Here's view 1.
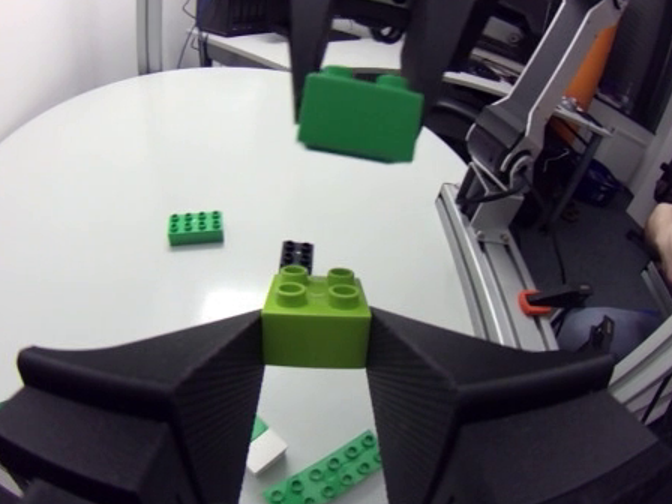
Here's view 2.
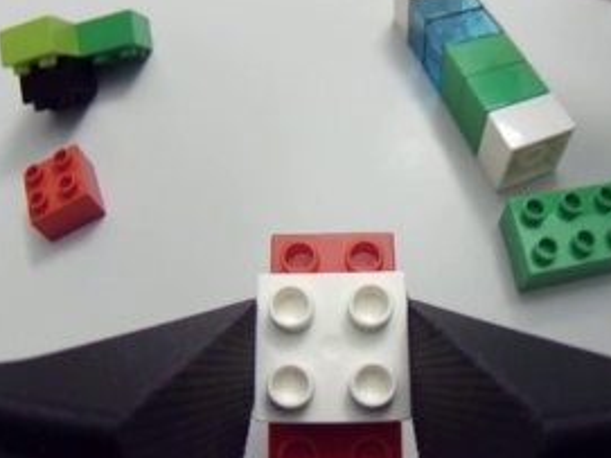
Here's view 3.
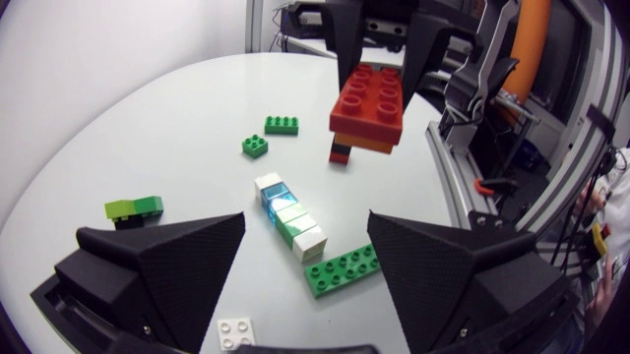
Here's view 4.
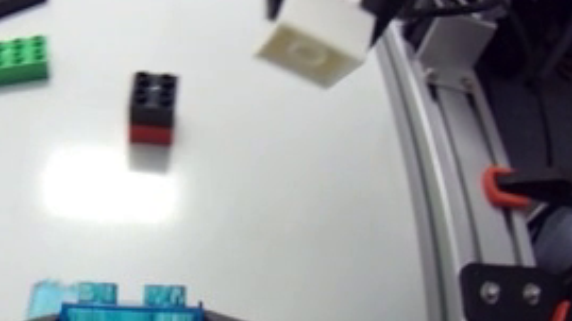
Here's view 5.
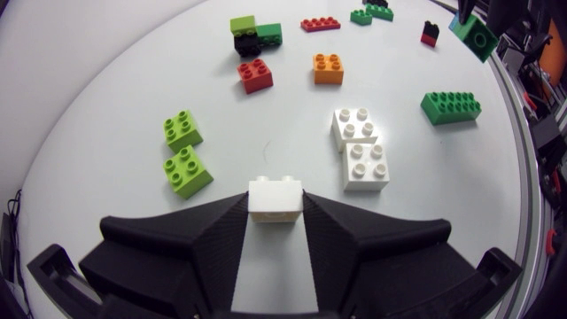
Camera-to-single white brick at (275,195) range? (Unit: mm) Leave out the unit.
111
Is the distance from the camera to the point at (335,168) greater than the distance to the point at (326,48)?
No.
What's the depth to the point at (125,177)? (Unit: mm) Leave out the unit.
173
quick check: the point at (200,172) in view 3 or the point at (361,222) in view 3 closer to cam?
point at (361,222) in view 3
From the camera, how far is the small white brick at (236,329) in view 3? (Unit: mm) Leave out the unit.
149
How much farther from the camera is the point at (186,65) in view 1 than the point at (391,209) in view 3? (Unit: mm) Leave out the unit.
985
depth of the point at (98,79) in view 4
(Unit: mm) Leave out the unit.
345
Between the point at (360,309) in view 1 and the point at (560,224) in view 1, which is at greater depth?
point at (560,224) in view 1
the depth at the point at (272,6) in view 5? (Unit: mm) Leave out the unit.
392
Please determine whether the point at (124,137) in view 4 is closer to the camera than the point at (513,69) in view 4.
Yes.
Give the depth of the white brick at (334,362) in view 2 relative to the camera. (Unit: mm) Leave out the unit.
99
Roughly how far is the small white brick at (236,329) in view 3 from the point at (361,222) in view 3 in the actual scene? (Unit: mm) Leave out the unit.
199
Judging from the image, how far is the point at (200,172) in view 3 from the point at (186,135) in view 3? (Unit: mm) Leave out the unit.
120
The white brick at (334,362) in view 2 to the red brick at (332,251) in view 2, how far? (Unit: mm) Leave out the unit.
34
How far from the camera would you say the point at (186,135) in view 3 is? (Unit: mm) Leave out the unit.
394
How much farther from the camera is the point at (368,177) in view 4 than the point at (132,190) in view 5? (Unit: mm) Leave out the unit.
193
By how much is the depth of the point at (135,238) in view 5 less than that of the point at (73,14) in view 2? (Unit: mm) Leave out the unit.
264
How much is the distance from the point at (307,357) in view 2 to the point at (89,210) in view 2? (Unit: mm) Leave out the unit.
153
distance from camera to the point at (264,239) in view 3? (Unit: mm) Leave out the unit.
249
